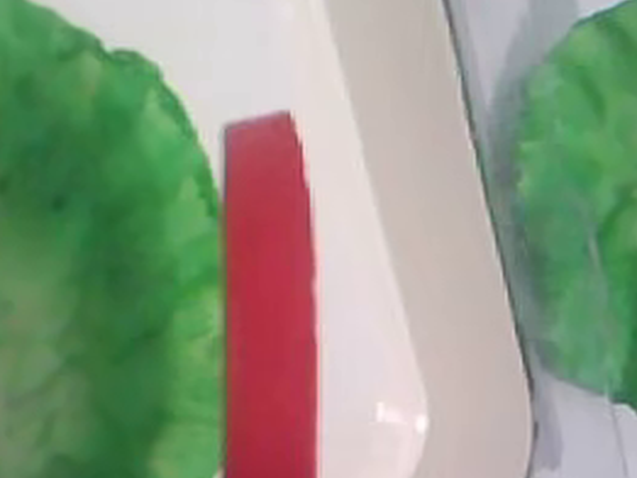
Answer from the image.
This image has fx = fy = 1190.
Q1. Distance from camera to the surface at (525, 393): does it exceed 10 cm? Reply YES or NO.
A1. YES

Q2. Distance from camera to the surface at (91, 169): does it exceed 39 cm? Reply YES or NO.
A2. NO

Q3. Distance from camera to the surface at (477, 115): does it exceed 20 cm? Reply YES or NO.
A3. YES

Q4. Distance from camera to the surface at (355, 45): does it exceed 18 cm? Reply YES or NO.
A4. YES

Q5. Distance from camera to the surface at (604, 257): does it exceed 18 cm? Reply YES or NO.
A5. YES

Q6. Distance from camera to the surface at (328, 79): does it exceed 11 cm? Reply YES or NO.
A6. YES

